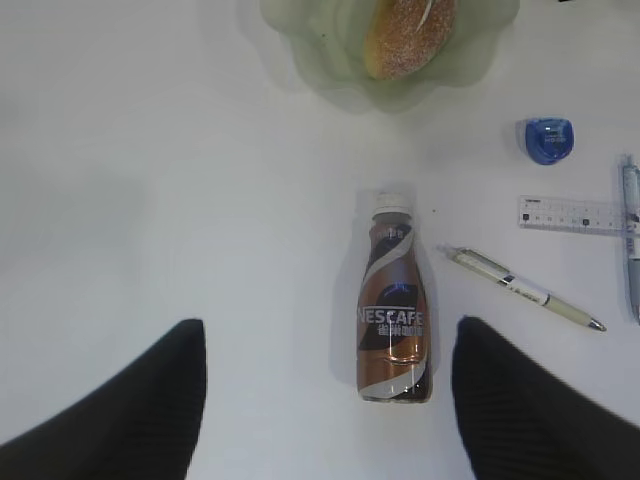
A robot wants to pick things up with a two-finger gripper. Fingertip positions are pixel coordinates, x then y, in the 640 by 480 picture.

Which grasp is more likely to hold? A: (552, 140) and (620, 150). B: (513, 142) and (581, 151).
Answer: B

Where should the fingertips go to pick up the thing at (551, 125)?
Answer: [[515, 140], [580, 143]]

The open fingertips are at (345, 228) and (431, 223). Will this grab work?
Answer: No

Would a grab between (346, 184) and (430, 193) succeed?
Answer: No

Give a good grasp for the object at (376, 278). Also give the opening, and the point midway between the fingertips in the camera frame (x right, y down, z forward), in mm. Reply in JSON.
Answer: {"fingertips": [[344, 290], [436, 293]], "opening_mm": 74, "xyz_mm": [57, 56, 403]}

